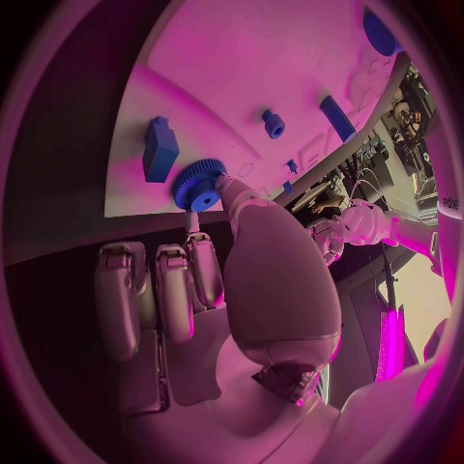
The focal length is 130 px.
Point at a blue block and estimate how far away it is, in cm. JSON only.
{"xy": [159, 147], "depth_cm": 5.0}
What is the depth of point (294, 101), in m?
0.074
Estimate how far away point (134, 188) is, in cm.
9.4
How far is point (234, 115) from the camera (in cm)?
6.9
